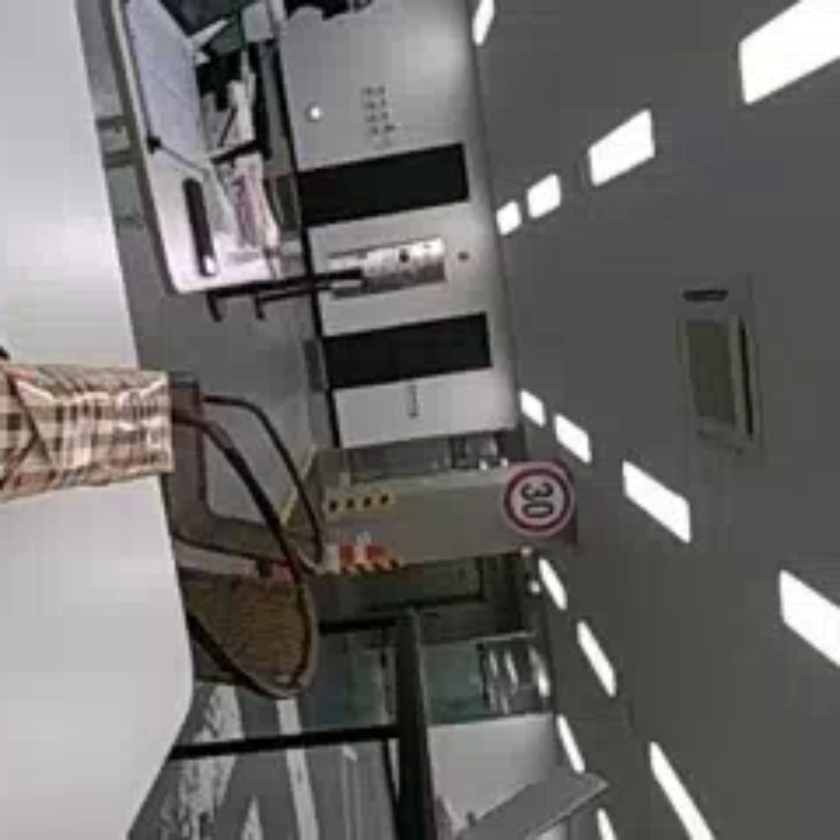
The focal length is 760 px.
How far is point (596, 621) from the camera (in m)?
7.425
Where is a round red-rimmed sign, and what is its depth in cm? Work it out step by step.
Pixel: (540, 484)
Opposite edges: (540, 463), (540, 537)
Apparent size = 537 - 463 = 74 px
Physical size ≈ 47.1 cm
Depth = focal length × physical size / apparent size = 760 × 47.1 / 74 = 483.7 cm
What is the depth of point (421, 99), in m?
9.742
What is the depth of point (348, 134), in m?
9.941
